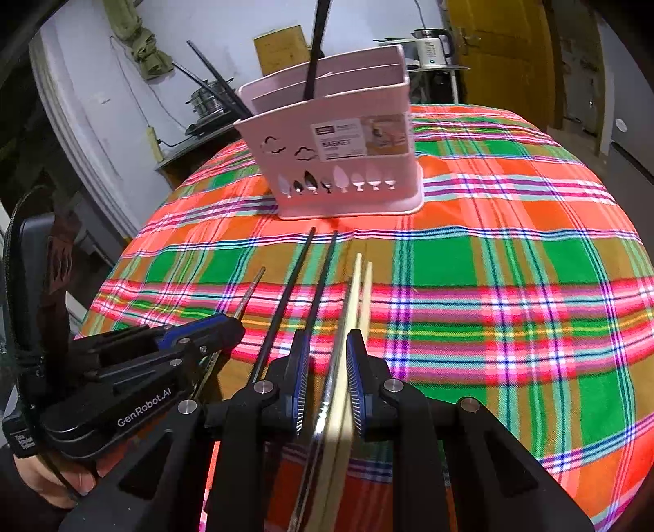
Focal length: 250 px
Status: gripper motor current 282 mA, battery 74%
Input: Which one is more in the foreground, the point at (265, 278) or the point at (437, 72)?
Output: The point at (265, 278).
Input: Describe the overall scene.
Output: A round table with a bright plaid covering stands in a home-like room, with a pink plastic holder and several loose dark and light sticks on it. Black gripper jaws reach in from the bottom of the view, and a hand is partly visible at the lower left. Behind the table are white walls, a wooden door and a kettle on a small stand.
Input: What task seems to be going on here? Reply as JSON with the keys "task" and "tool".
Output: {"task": "sorting chopsticks between the table and a holder", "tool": "two-jaw gripper"}
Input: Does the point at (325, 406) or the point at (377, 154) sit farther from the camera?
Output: The point at (377, 154).
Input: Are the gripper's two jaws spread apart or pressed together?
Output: Spread apart
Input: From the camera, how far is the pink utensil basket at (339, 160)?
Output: About 18.5 centimetres.
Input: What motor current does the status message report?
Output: 282 mA
